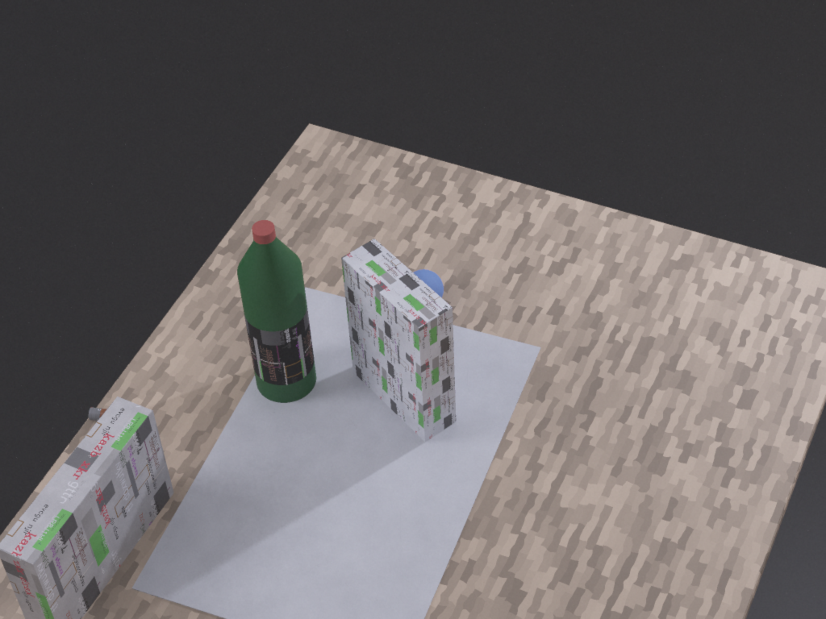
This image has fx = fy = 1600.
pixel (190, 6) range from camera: 4.24 m
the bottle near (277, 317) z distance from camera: 2.17 m
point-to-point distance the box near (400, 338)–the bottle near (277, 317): 0.17 m
